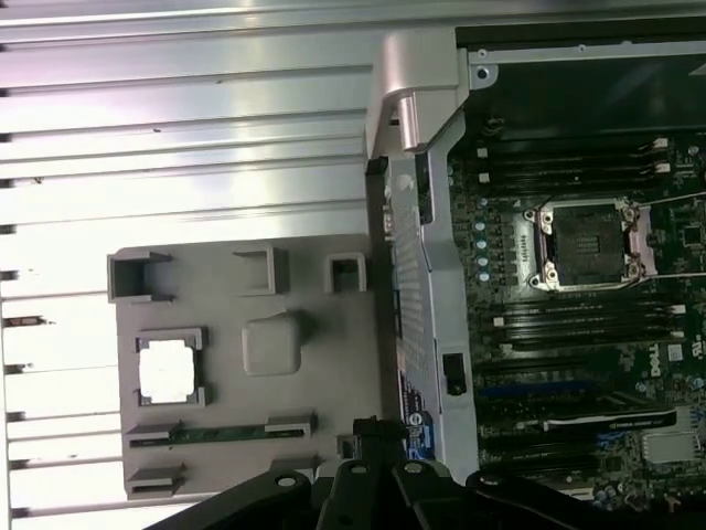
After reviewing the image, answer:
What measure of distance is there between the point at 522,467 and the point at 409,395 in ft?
0.355

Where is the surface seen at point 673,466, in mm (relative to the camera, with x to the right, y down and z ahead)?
(266, 162, 357)

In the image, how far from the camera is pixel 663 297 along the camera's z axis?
359 millimetres

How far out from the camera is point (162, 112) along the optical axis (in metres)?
0.377

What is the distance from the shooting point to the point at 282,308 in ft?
1.204

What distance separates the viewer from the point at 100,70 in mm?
377

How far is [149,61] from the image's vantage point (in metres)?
0.378

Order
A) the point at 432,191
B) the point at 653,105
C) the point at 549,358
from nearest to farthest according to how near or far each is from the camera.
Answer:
the point at 432,191 < the point at 653,105 < the point at 549,358

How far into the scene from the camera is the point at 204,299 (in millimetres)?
365

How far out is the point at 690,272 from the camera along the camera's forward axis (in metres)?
0.365

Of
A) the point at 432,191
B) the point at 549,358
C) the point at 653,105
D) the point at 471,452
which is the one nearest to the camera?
the point at 471,452

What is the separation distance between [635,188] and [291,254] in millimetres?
296

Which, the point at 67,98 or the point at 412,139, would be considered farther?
the point at 67,98

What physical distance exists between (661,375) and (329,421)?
11.04 inches

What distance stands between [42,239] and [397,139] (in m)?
0.314

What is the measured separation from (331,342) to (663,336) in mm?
275

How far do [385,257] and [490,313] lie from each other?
9.7 centimetres

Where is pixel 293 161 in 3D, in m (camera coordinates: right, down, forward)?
(-0.051, -0.094, 0.378)

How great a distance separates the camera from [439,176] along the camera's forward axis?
22.5 cm

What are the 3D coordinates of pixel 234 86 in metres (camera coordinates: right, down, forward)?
(-0.104, -0.161, 0.380)

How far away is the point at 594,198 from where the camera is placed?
36.3cm

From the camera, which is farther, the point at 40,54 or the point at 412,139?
the point at 40,54
